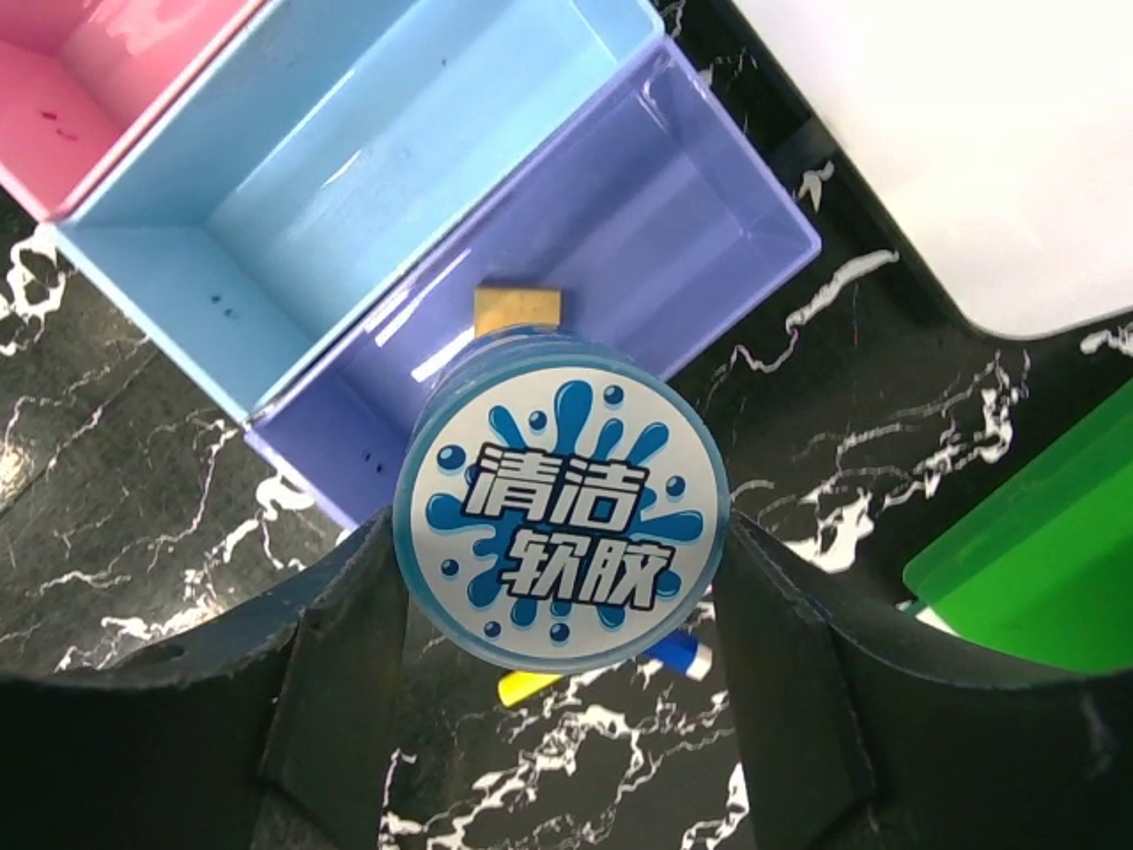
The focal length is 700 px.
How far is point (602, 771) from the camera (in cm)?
34.1
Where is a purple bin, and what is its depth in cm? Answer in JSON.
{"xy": [647, 213], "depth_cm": 26.1}
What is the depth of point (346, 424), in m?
0.256
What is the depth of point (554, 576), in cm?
13.1
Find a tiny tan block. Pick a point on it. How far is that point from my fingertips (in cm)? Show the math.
Where the fingertips would meet: at (565, 523), depth ≈ 14.9 cm
Tiny tan block: at (501, 305), depth ≈ 25.7 cm
Ahead = object depth − fingertip depth = 25.7 − 14.9 = 10.8 cm
Right of the fingertips ≈ -2.5 cm
Down from the fingertips ≈ -6.6 cm
Distance = √(ahead² + right² + down²) = √(10.8² + (-2.5)² + (-6.6)²) = 12.9 cm
